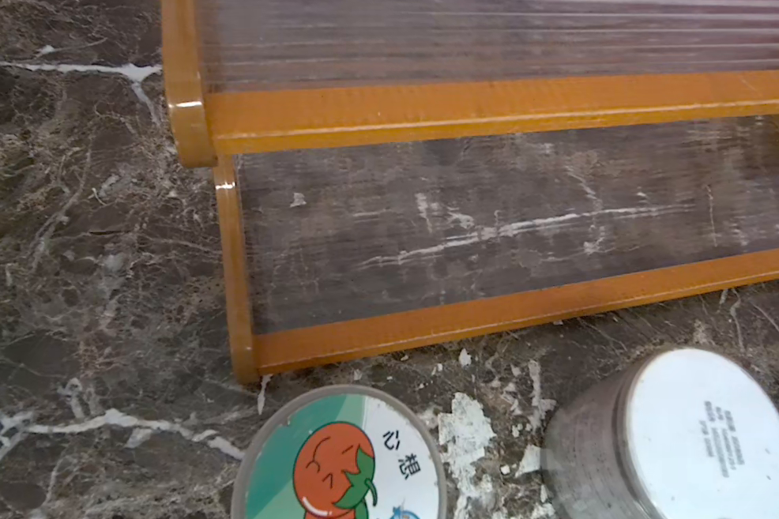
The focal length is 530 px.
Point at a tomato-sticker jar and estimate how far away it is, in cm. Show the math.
Location: (339, 507)
Edges: (232, 508), (445, 508)
Span in the image = 445 - 232 = 213 px
Actual span ≈ 8.1 cm
Distance from the camera = focal length * actual span / span in the image = 530 * 8.1 / 213 = 20.2 cm
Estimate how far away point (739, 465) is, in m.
0.23
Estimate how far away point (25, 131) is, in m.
0.33
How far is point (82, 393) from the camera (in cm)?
27.8
